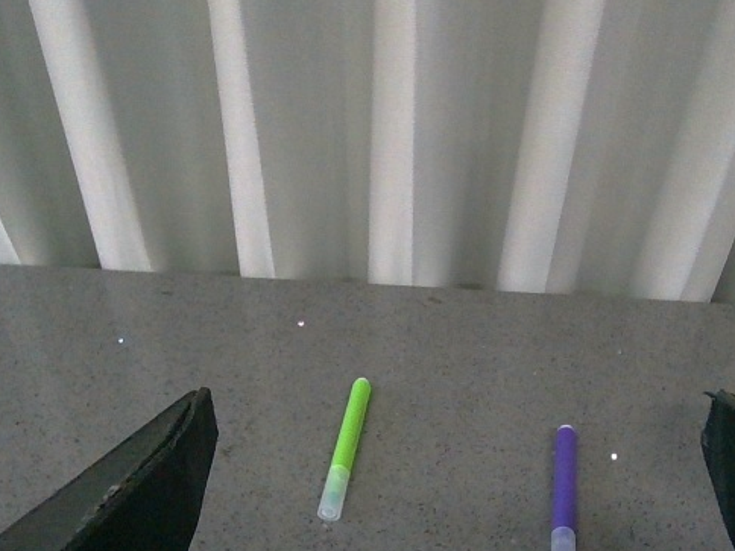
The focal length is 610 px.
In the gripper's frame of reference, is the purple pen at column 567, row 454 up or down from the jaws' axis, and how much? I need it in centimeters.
27.0 centimeters down.
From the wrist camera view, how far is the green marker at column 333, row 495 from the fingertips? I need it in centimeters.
Approx. 34.7 centimeters.
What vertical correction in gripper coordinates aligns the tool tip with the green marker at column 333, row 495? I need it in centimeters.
26.7 centimeters down.
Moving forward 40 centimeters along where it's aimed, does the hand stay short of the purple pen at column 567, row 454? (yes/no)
No.
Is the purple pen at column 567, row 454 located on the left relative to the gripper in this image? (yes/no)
No.
